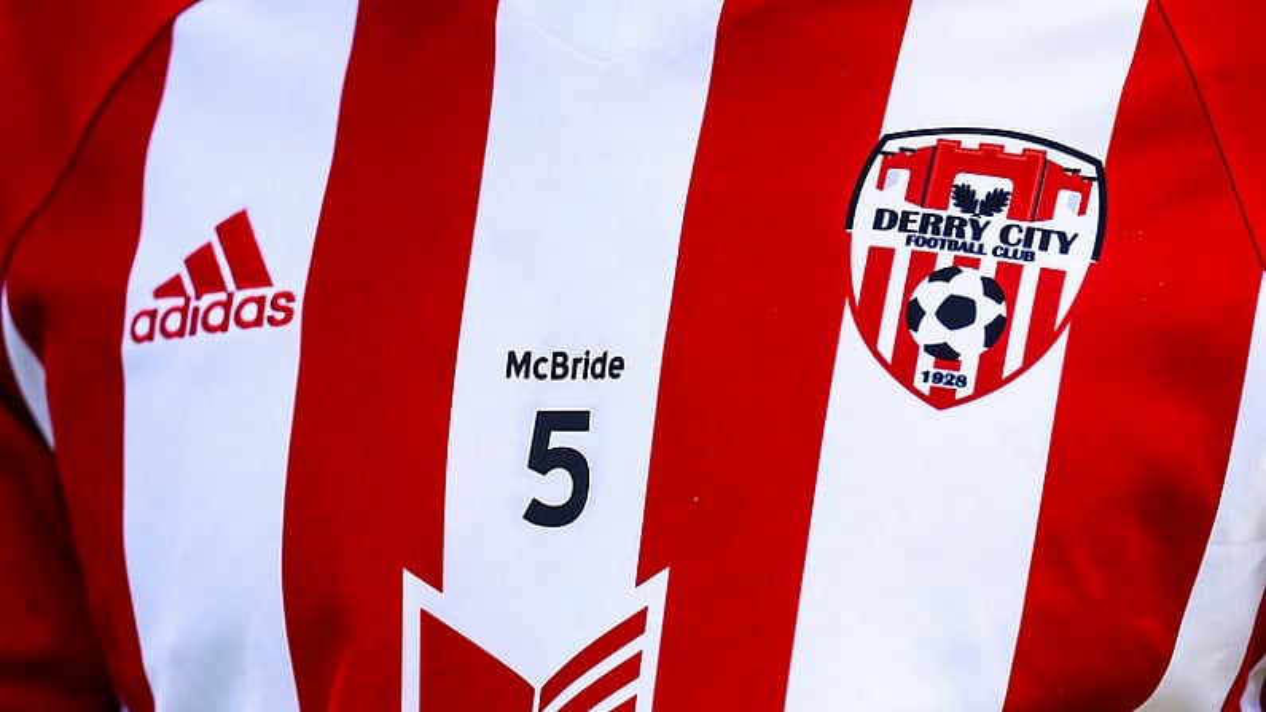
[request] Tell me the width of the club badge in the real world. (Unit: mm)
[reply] roughly 72 mm
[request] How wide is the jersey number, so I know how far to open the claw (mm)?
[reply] Something like 18 mm.
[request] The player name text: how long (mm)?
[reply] My estimate is 35 mm.
